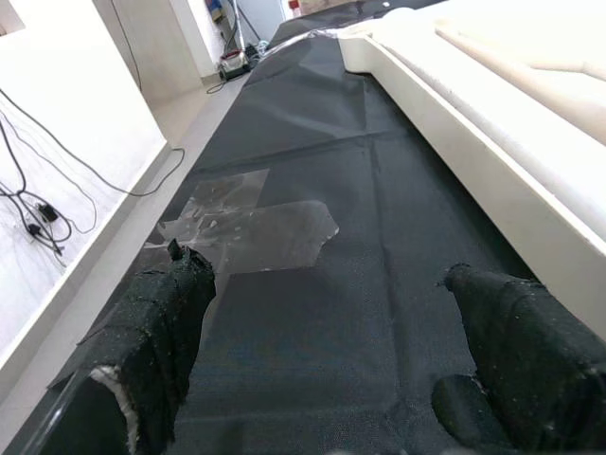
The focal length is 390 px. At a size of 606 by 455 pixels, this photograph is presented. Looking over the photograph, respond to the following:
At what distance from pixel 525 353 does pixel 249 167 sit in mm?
259

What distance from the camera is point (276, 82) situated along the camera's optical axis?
1.458 ft

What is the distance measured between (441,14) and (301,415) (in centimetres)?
35.5

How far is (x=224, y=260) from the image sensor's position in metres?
0.223

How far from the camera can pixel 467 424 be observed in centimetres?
9.2

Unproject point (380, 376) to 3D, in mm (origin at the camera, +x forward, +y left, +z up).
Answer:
(143, -27, -55)

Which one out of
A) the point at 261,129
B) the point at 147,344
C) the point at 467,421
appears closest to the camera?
the point at 147,344

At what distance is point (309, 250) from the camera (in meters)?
0.210

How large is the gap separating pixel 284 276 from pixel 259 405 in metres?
0.068

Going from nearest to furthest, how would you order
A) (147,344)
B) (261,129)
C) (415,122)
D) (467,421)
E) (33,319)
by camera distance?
1. (147,344)
2. (467,421)
3. (415,122)
4. (261,129)
5. (33,319)

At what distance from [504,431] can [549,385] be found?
0.020 m

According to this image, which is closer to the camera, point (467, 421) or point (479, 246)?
point (467, 421)

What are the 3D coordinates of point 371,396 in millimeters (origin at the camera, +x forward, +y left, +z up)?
(138, -23, -61)

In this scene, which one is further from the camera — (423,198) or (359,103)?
(359,103)

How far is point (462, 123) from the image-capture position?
7.54 inches

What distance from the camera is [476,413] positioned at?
0.092 metres

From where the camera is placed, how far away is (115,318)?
69mm

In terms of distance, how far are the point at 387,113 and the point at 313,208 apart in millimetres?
123

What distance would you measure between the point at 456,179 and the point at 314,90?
8.67 inches

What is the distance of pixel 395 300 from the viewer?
6.64 inches

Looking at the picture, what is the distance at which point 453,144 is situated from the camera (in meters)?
0.208

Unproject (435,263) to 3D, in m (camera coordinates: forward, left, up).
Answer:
(0.178, -0.059, -0.017)

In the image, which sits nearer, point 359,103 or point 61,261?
point 359,103
